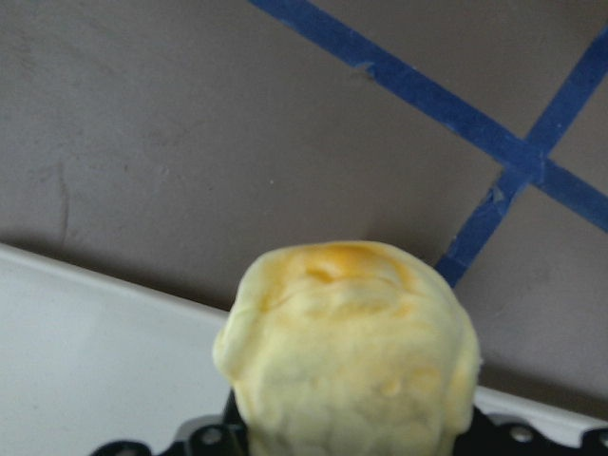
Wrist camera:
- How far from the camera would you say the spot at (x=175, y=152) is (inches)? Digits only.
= 6.0
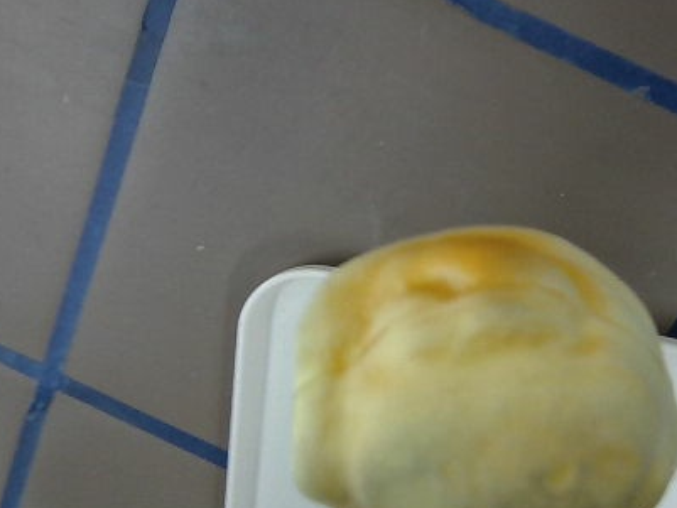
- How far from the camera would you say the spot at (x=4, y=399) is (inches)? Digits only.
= 15.5
